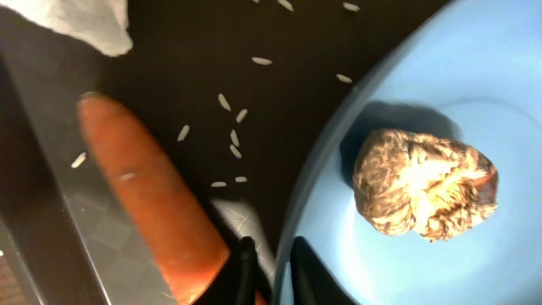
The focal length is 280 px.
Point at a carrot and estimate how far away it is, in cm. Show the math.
Location: (178, 230)
Endpoints: (124, 207), (178, 175)
Size in pixels = sqrt((178 - 124)^2 + (207 - 175)^2) = 63 px
Physical size: about 2.1 cm
Distance = focal length * physical size / size in pixels = 280 * 2.1 / 63 = 9.3 cm
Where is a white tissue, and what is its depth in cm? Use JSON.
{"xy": [91, 20], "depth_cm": 8.7}
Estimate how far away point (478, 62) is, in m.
0.106
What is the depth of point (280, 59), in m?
0.104
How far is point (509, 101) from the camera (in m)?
0.115
